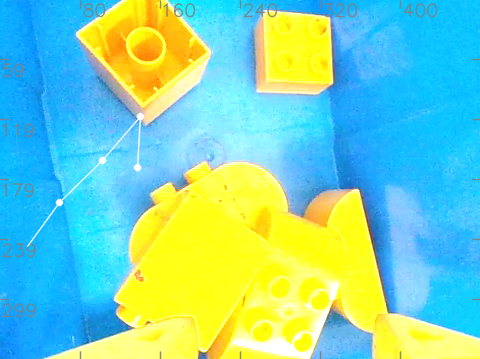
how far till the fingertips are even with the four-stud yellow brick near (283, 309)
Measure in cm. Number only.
3.9

